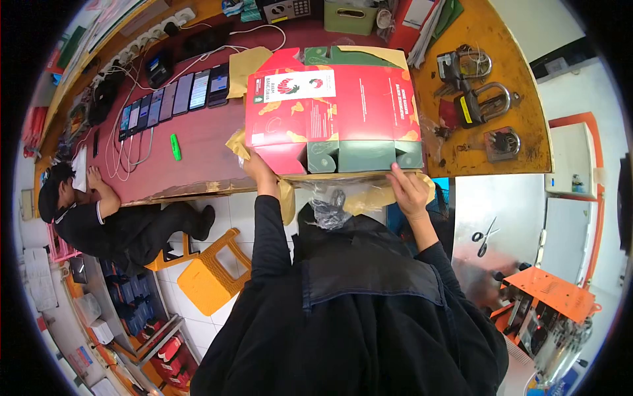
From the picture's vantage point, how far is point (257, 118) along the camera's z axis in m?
0.359

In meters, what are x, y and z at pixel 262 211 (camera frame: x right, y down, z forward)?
(-0.133, 0.016, 0.423)

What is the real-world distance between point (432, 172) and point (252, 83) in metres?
0.528

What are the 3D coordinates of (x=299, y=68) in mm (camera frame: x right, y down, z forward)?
(-52, -279, 349)

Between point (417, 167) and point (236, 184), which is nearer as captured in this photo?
point (417, 167)

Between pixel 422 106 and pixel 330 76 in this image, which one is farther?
pixel 422 106

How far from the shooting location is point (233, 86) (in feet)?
1.678

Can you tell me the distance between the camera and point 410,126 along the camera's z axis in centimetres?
36.0

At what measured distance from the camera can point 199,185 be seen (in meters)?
0.564

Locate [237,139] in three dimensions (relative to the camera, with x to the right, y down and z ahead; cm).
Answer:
(-22.2, -16.6, 46.7)

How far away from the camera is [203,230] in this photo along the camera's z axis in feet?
4.416

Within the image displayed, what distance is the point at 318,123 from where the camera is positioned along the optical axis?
362 mm

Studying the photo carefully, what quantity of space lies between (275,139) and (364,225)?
1.249 feet

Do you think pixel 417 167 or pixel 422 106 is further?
pixel 422 106

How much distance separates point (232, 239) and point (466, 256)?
126.8 cm

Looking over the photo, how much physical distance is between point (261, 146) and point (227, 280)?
33.60 inches

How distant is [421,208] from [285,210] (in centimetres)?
32.3

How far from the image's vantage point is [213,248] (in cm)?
99.6

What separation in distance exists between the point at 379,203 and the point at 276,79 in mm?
356

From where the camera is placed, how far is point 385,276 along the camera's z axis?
22.4 cm

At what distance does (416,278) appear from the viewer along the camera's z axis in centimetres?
22.5
